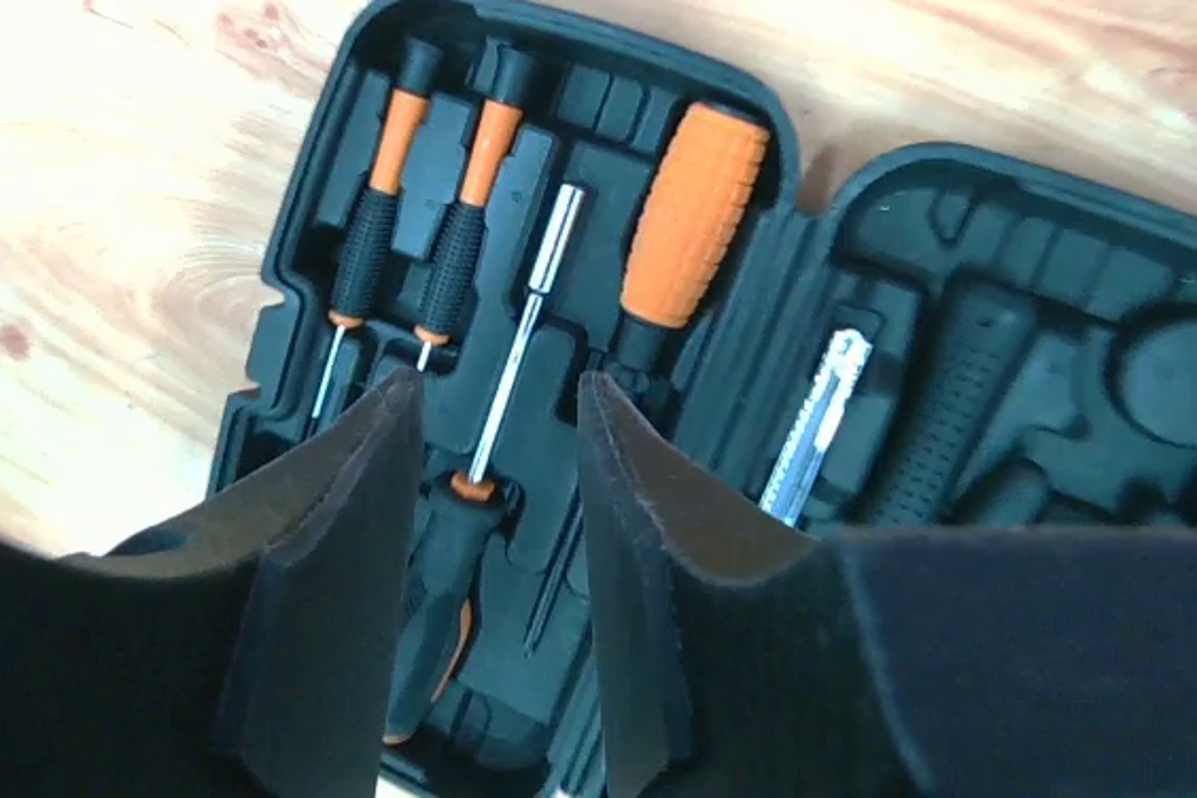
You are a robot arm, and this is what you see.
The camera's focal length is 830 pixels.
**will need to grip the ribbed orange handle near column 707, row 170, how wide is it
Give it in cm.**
2.6 cm.

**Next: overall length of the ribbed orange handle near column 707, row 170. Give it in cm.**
6.1 cm.

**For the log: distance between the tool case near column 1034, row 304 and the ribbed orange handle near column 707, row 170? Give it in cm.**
9.7 cm.

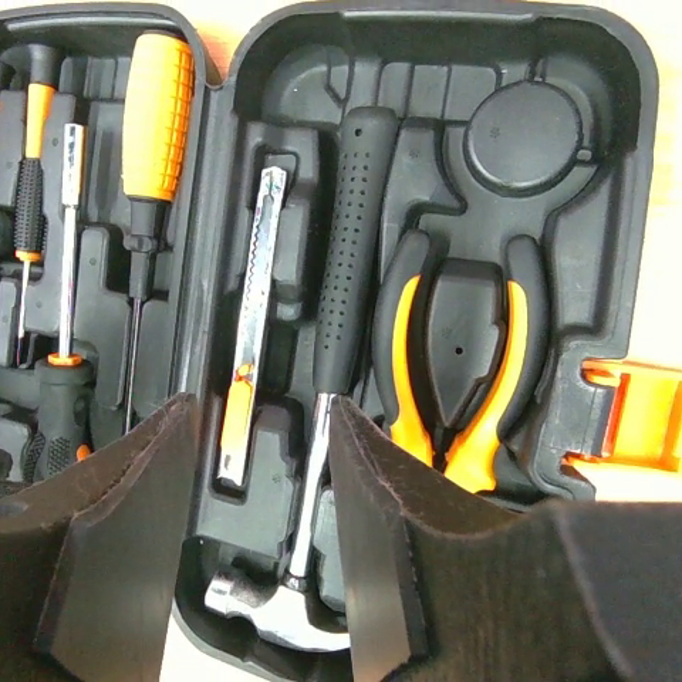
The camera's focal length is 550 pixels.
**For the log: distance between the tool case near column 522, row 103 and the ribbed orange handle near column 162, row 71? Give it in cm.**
13.4 cm.

